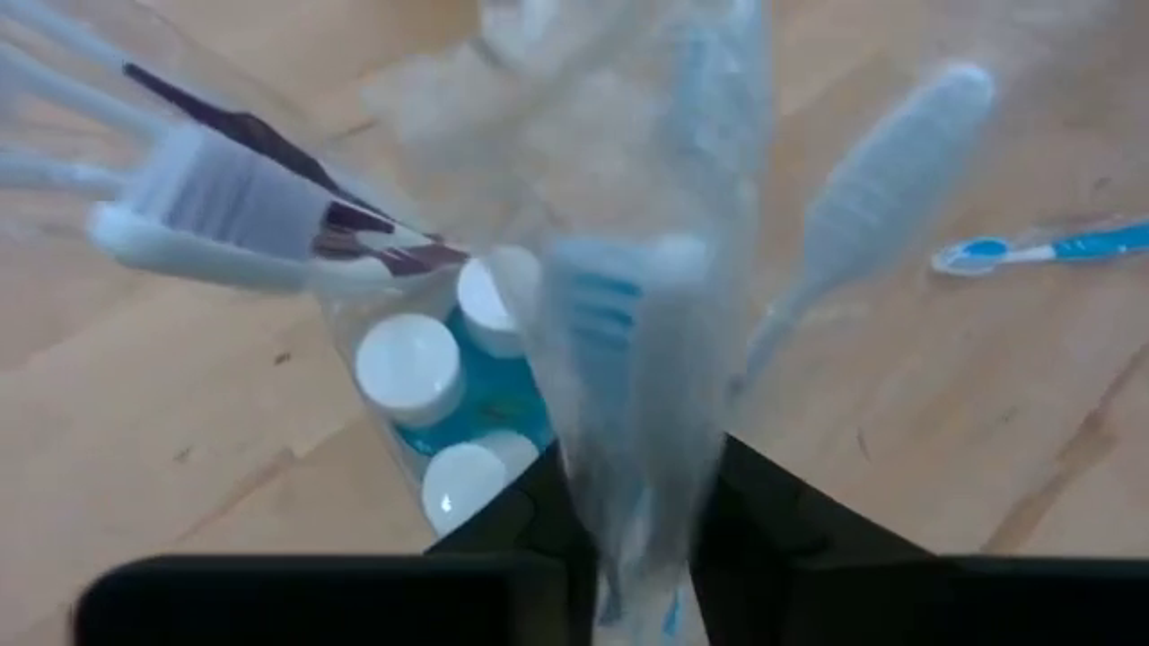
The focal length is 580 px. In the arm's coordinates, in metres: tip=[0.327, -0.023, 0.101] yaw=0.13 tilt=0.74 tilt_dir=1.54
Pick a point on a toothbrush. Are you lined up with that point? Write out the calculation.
Toothbrush: pixel (875, 205)
Where the gripper would land, going straight down: (562, 495)
Error right in the image ≈ 0.145 m
Error up in the image ≈ 0.132 m
Image right, in the arm's axes = (cos(yaw), sin(yaw)) = (cos(0.13), sin(0.13)) = (0.992, 0.130)
Image up, in the arm's axes = (-sin(yaw), cos(yaw)) = (-0.130, 0.992)
Move = error right × image right + error up × image up = 0.145 × (0.992, 0.130) + 0.132 × (-0.130, 0.992) = (0.127, 0.150) m
Goal = tip + move = (0.327, -0.023) + (0.127, 0.150) = (0.454, 0.127) m
Length of the move = √(0.127² + 0.150²) = 0.197 m
Lined up (within 0.02 m)? 0.197 ≥ 0.02, so no
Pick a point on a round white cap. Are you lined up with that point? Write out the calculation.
Round white cap: pixel (408, 374)
Where the gripper would land, going straight down: (562, 495)
Error right in the image ≈ -0.045 m
Error up in the image ≈ 0.015 m
Image right, in the arm's axes = (cos(yaw), sin(yaw)) = (cos(0.13), sin(0.13)) = (0.992, 0.130)
Image up, in the arm's axes = (-sin(yaw), cos(yaw)) = (-0.130, 0.992)
Move = error right × image right + error up × image up = -0.045 × (0.992, 0.130) + 0.015 × (-0.130, 0.992) = (-0.047, 0.009) m
Goal = tip + move = (0.327, -0.023) + (-0.047, 0.009) = (0.280, -0.014) m
Length of the move = √((-0.047)² + 0.009²) = 0.048 m
Lined up (within 0.02 m)? 0.048 ≥ 0.02, so no
